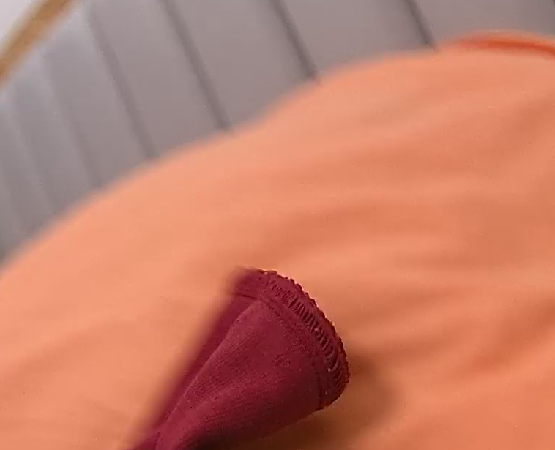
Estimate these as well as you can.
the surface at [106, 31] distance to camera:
87.4 centimeters
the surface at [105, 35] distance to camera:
87.5 centimeters
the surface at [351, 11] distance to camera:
65.8 centimeters
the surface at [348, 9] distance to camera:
65.9 centimeters
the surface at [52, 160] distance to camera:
105.4 centimeters
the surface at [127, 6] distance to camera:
83.2 centimeters
